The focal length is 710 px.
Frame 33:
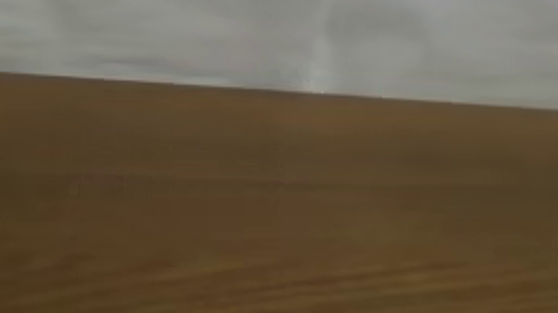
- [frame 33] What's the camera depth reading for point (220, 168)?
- 20.8 in
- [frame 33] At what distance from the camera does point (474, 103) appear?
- 30.0 in
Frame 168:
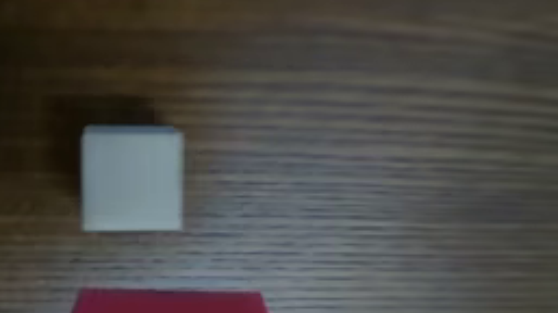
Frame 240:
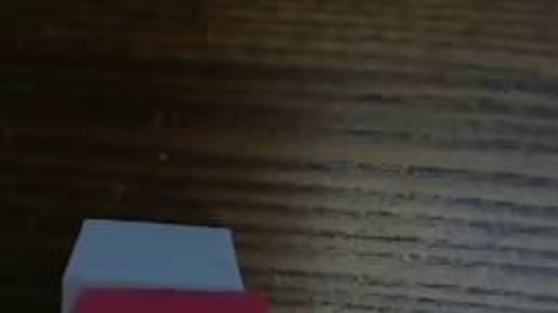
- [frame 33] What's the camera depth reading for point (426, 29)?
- 27.6 in
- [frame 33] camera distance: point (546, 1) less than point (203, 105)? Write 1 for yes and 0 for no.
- 0
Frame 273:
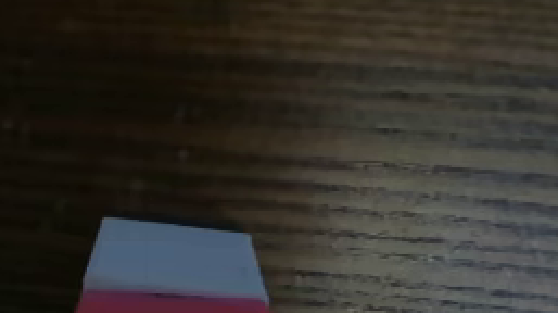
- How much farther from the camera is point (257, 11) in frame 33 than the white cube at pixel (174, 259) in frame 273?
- 21.2 in
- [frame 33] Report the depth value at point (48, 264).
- 15.2 in
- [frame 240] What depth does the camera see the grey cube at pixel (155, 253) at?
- 4.3 in
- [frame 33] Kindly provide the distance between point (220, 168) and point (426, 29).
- 11.1 in
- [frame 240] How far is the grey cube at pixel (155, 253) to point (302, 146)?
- 1.2 in
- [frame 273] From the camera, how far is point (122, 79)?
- 4.4 in
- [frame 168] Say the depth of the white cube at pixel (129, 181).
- 7.4 in
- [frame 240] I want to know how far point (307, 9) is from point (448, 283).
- 2.2 in
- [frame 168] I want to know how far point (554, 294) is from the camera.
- 9.7 in
